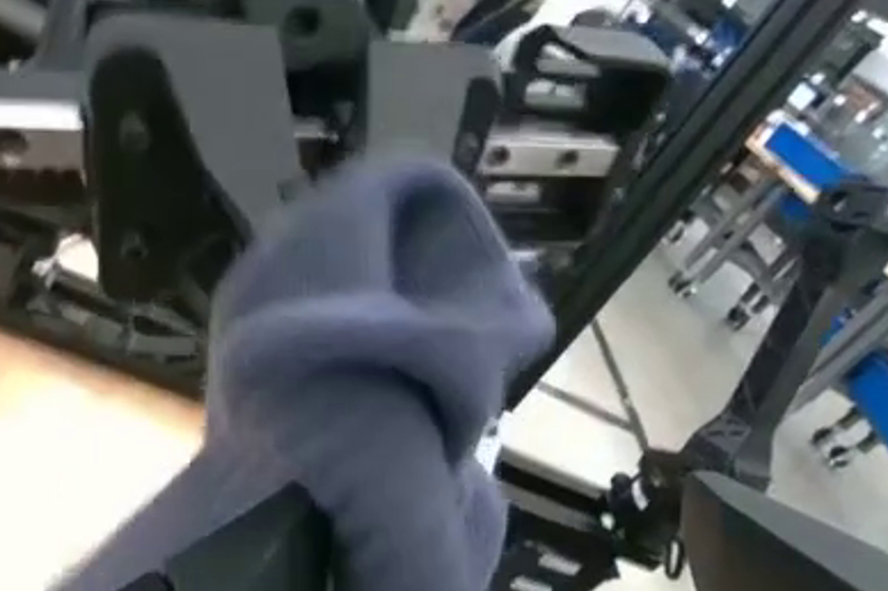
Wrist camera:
shift to point the jaws at the grey-blue cloth at (378,326):
Left 1.7 cm, up 2.9 cm
the grey-blue cloth at (378,326) camera distance:
9.3 cm
